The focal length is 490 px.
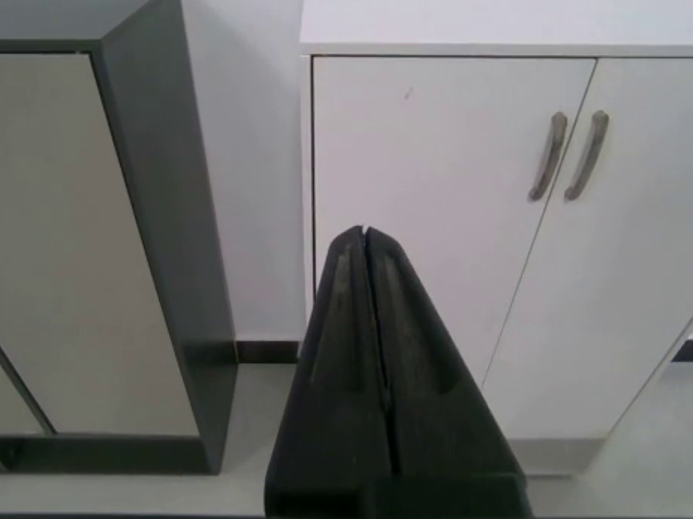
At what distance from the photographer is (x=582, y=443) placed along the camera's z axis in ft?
2.531

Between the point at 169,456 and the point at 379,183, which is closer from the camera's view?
the point at 379,183

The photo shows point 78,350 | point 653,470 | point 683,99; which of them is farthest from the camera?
point 653,470

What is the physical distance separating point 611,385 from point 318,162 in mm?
523

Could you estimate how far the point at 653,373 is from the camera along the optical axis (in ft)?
2.121

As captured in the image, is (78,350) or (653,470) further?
(653,470)

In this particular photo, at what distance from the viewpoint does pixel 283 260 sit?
0.824 m

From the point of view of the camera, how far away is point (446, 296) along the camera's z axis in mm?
540

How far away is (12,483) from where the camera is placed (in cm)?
76.4

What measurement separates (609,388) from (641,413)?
1.089 ft

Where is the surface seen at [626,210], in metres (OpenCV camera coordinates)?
(0.267, -0.047, 0.480)

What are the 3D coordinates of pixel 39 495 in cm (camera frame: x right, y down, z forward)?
(-49.1, 37.8, 75.3)

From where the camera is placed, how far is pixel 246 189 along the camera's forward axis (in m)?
0.729

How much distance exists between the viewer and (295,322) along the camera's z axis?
3.036ft

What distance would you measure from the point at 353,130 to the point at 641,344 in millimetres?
468

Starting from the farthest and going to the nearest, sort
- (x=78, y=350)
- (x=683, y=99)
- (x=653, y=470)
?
1. (x=653, y=470)
2. (x=78, y=350)
3. (x=683, y=99)

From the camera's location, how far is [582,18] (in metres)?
0.427

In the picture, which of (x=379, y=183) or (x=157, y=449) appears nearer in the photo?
(x=379, y=183)

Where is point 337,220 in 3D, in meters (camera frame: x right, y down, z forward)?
(-0.009, -0.037, 0.467)

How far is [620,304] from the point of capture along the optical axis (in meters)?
0.566

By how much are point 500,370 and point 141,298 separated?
448 mm

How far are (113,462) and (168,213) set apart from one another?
50.1 centimetres

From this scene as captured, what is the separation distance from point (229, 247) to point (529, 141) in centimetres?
52.0
